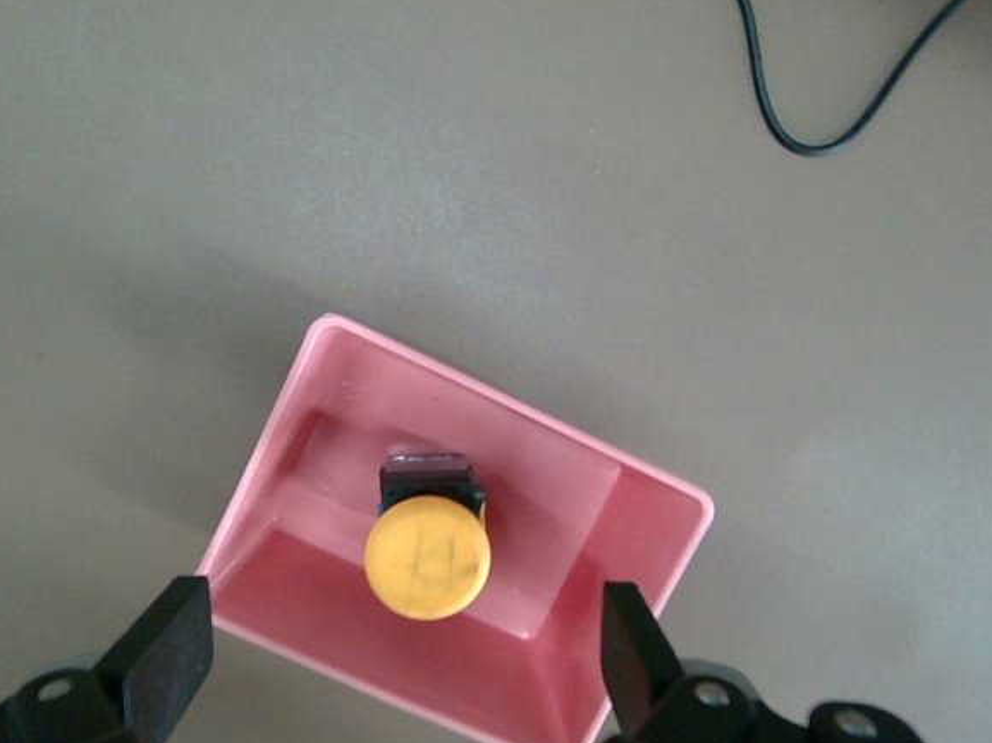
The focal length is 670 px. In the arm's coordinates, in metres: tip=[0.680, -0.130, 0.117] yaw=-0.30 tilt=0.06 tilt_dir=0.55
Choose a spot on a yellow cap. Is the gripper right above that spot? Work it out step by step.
Yellow cap: pixel (427, 563)
Going straight down, the gripper lands at: (414, 543)
Error right in the picture ≈ 0.004 m
Error up in the picture ≈ -0.006 m
Picture right, in the arm's axes = (cos(yaw), sin(yaw)) = (cos(-0.30), sin(-0.30)) = (0.955, -0.296)
Picture up, in the arm's axes = (-sin(yaw), cos(yaw)) = (0.296, 0.955)
Move = error right * picture right + error up * picture up = 0.004 * (0.955, -0.296) + (-0.006) * (0.296, 0.955) = (0.002, -0.007) m
Target = tip + move = (0.680, -0.130) + (0.002, -0.007) = (0.682, -0.137) m
Distance to move = sqrt(0.002^2 + (-0.007)^2) = 0.007 m
Lined up (within 0.02 m)? 0.007 < 0.02, so yes
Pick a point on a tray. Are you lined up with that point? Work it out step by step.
Tray: pixel (643, 523)
Going straight down, the gripper lands at: (414, 543)
Error right in the picture ≈ 0.086 m
Error up in the picture ≈ -0.011 m (measured parallel to the ground, though from here the point appears above the landing spot)
Picture right, in the arm's axes = (cos(yaw), sin(yaw)) = (cos(-0.30), sin(-0.30)) = (0.955, -0.296)
Picture up, in the arm's axes = (-sin(yaw), cos(yaw)) = (0.296, 0.955)
Move = error right * picture right + error up * picture up = 0.086 * (0.955, -0.296) + (-0.011) * (0.296, 0.955) = (0.079, -0.036) m
Target = tip + move = (0.680, -0.130) + (0.079, -0.036) = (0.759, -0.166) m
Distance to move = sqrt(0.079^2 + (-0.036)^2) = 0.087 m
Lined up (within 0.02 m)? 0.087 >= 0.02, so no
